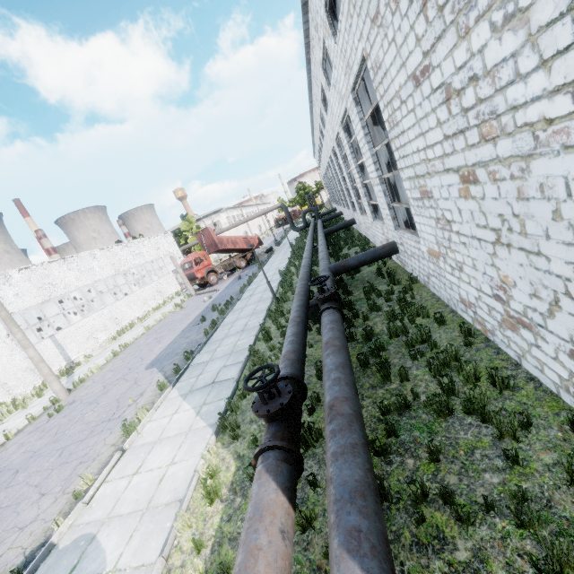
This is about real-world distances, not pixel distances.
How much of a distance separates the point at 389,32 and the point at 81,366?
24.4m

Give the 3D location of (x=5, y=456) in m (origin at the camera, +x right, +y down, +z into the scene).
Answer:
(-10.76, 6.50, 10.98)

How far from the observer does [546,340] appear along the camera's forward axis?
419 cm

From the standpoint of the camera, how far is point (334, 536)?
2738mm

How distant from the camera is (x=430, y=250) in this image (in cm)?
791

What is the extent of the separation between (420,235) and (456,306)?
2.21m

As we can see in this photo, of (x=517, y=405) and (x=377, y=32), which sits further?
(x=377, y=32)

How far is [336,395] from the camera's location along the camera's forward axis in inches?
177

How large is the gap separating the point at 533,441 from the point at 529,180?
11.4 ft

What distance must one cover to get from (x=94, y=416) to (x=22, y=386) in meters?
11.6

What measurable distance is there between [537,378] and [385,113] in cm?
670

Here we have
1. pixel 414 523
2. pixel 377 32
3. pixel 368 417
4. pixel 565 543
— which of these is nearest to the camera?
pixel 565 543

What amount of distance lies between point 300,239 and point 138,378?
25.8 metres

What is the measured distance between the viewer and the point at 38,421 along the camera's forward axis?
13195 millimetres

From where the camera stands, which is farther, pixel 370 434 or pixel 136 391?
pixel 136 391

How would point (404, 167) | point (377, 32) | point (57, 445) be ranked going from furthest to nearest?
1. point (57, 445)
2. point (404, 167)
3. point (377, 32)

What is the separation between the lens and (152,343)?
59.0 ft

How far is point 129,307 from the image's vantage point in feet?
94.7

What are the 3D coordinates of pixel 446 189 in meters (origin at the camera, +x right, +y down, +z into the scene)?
(3.08, -1.88, 5.55)

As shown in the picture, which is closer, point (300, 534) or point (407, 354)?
point (300, 534)

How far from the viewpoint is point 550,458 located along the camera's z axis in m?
3.71

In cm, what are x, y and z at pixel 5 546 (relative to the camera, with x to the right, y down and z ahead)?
(-623, 575, 636)

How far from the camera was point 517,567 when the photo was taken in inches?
116
